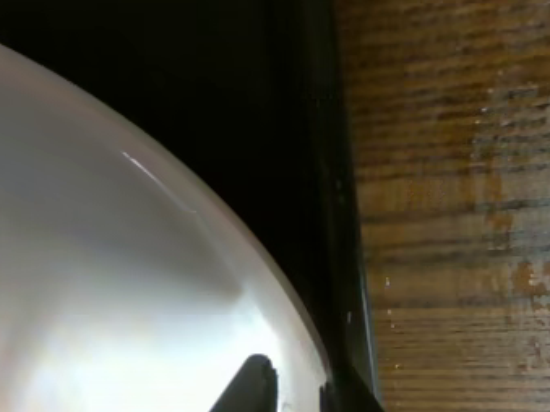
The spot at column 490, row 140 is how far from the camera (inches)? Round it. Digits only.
4
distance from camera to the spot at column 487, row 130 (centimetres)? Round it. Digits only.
9
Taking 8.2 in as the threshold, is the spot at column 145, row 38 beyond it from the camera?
no
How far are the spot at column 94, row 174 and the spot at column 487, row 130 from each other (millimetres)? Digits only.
76
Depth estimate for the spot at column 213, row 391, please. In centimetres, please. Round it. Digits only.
12
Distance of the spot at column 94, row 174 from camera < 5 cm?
no
